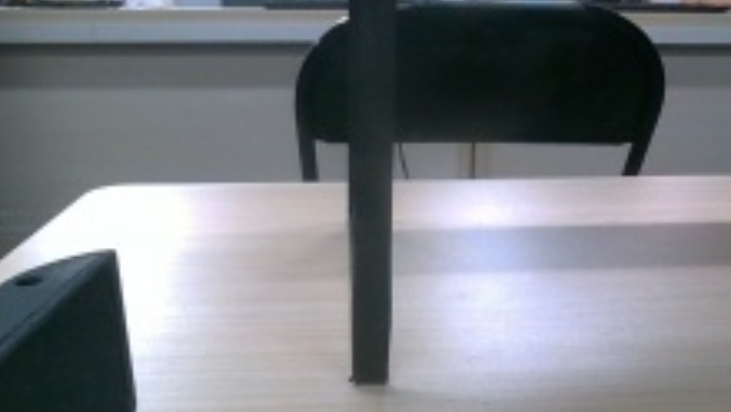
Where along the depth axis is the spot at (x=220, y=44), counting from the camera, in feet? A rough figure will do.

5

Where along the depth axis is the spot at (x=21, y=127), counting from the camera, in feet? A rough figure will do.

5

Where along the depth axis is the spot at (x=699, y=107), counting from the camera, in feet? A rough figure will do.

5

